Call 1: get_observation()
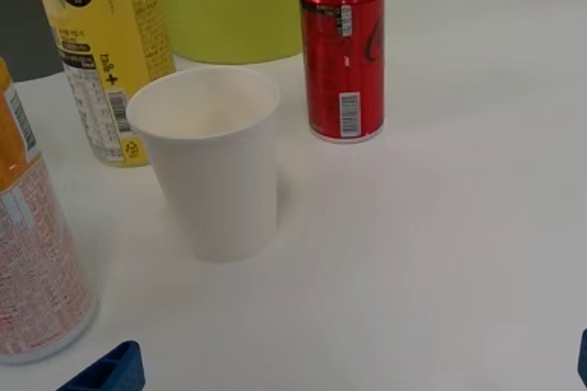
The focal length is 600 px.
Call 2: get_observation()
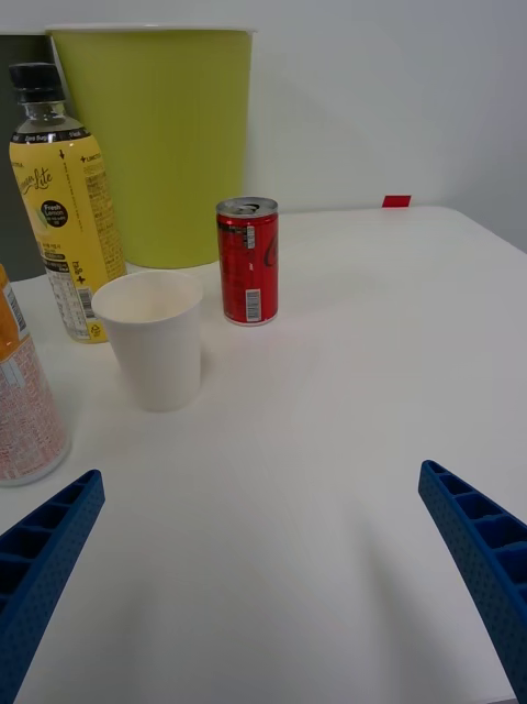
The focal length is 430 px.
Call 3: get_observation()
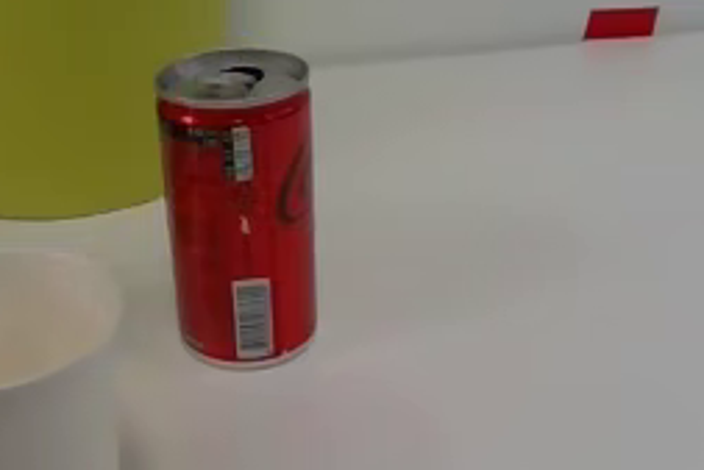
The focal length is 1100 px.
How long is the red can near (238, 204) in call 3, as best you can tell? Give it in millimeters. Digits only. 111
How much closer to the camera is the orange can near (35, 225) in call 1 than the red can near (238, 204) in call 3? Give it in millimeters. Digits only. 132
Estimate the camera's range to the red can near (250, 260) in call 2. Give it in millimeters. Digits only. 357
